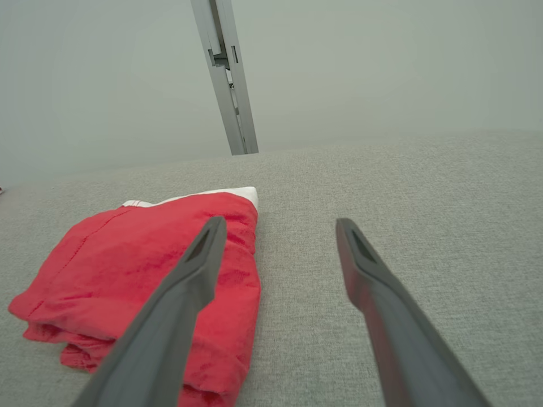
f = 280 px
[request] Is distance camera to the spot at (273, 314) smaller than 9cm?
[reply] no
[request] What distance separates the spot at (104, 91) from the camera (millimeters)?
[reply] around 687mm
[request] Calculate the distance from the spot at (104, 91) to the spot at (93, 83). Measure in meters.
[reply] around 0.029m
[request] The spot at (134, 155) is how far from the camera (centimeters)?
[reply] around 78.5cm
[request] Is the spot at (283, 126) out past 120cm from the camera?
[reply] no
